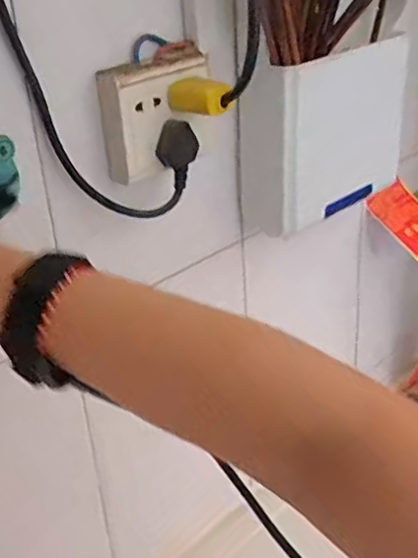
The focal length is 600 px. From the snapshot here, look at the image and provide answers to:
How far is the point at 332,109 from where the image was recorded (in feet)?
2.025

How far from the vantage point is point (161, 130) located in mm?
441

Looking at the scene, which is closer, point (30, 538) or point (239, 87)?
point (239, 87)

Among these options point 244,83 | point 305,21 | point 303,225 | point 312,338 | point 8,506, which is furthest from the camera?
point 312,338

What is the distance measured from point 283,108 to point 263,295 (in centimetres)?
34.6

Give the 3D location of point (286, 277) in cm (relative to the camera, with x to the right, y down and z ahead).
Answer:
(9.7, -0.4, 78.2)

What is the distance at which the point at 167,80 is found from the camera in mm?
424

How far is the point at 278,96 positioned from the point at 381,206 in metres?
0.300

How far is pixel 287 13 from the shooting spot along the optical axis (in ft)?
1.448

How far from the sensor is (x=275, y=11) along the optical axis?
0.438 meters

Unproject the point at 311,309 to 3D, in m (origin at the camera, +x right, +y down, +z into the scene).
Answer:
(0.130, 0.036, 0.800)

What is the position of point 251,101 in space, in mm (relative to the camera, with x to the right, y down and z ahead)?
(37, -151, 498)

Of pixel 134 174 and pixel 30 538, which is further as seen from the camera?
pixel 30 538

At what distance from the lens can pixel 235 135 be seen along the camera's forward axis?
1.739 feet

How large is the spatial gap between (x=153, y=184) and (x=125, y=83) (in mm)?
85

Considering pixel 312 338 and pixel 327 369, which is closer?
pixel 327 369

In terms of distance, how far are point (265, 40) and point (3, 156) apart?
222mm

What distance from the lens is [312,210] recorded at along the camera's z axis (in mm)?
726

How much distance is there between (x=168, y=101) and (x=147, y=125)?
0.080 ft

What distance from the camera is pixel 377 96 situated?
58.3 centimetres

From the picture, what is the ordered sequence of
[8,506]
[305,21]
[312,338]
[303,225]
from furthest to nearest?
[312,338], [303,225], [8,506], [305,21]

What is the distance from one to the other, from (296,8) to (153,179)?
0.171 meters

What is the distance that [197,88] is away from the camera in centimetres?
41.3
